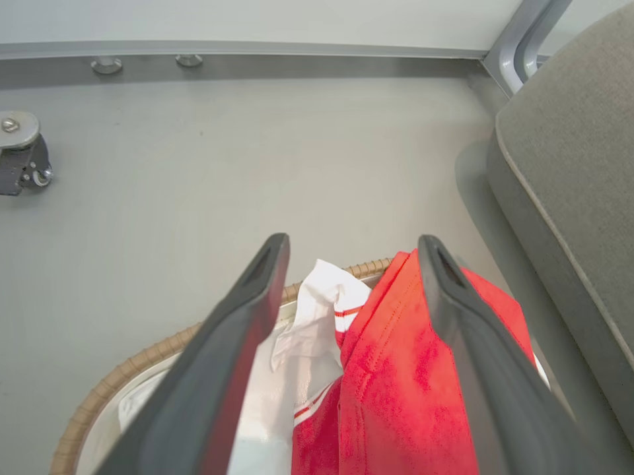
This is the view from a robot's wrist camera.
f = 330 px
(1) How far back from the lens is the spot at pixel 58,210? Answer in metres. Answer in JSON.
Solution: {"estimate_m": 0.373}
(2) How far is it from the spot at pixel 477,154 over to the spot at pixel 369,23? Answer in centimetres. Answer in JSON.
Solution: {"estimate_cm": 28.4}
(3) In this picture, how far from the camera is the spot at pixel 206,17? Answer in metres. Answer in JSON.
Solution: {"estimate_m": 0.397}
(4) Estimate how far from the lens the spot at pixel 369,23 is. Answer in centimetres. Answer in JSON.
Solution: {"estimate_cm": 46.3}
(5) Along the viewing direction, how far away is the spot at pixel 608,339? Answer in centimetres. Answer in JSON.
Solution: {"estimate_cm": 32.2}
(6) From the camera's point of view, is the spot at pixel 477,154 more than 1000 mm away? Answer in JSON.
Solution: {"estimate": false}
